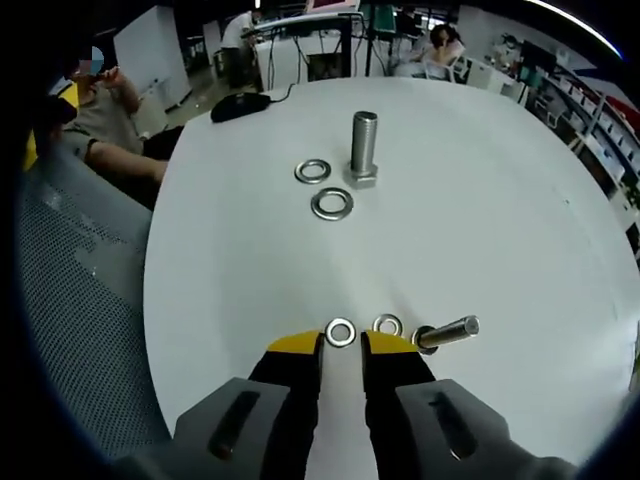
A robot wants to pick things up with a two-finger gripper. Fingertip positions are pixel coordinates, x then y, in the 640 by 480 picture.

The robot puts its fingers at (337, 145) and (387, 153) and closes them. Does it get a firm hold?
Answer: Yes

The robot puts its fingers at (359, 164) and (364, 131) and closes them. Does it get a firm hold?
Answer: Yes

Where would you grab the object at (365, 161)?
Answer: [[326, 145], [400, 152]]

